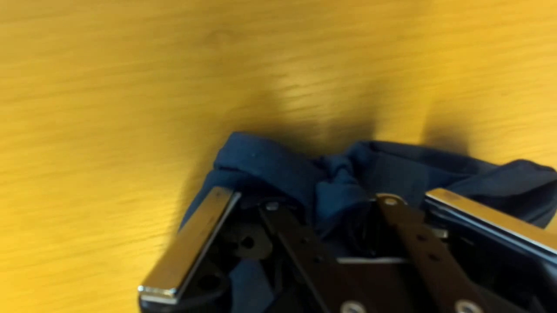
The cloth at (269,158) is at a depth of 14.1cm.
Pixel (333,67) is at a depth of 15.3cm.
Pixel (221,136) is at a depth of 15.5cm.
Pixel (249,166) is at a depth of 13.7cm.
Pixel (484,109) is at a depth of 17.8cm.
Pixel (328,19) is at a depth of 14.5cm.
